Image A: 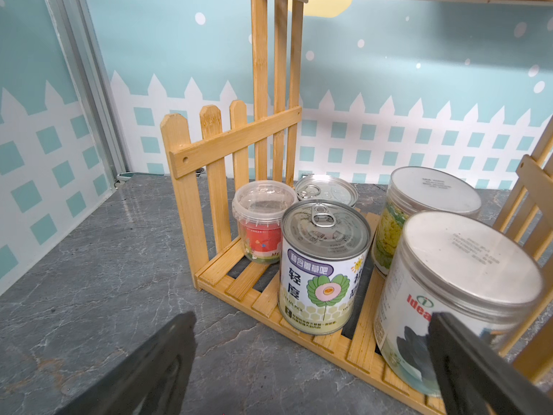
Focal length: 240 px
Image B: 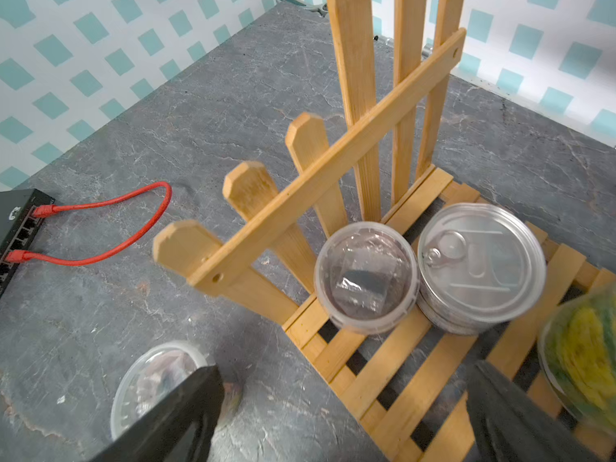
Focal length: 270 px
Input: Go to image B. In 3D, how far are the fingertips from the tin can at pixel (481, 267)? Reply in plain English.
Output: 123 millimeters away.
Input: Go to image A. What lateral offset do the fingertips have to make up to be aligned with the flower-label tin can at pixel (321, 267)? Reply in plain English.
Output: It comes to 9 millimeters to the right.
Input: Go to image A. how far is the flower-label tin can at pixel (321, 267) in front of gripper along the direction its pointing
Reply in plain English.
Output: Around 70 millimeters forward.
